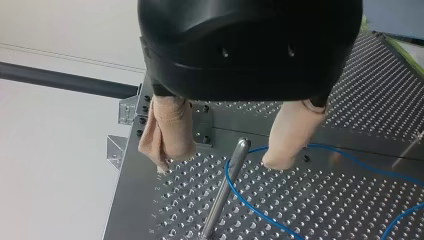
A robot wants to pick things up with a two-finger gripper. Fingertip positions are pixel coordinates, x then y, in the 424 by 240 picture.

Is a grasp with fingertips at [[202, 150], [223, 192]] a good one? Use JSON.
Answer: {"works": false, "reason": "slips"}

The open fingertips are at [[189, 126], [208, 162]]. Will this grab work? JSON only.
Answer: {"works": false, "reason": "misses"}

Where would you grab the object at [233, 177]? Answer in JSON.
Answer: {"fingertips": [[214, 169], [250, 174]]}

